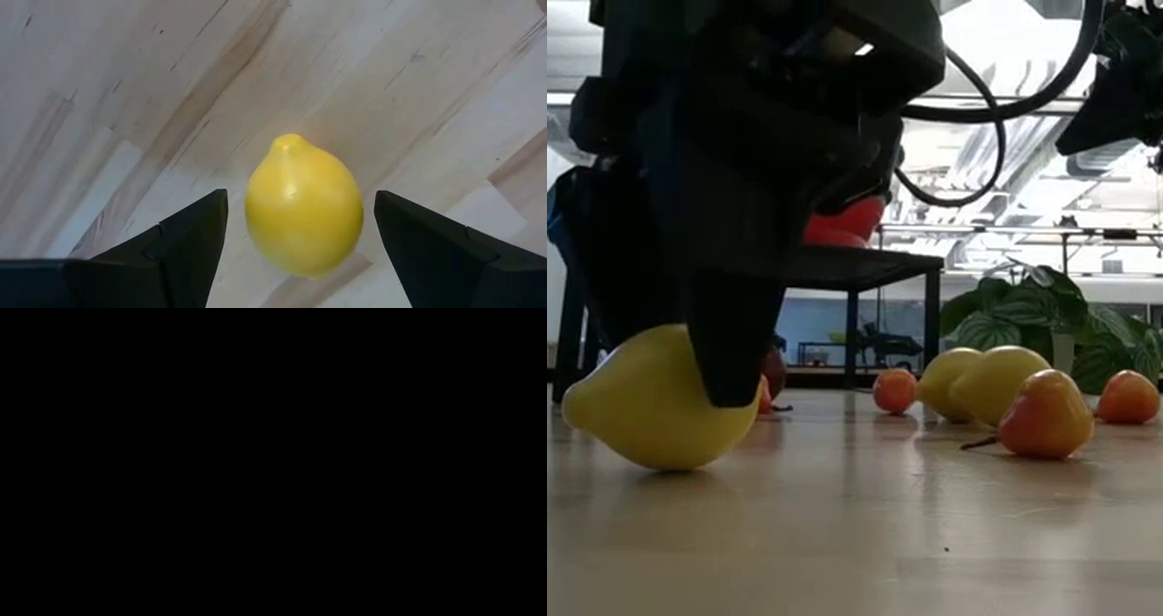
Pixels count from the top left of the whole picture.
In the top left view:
I want to know the distance between the gripper fingertips and the lemon at [304, 214].
Approx. 0.9 inches
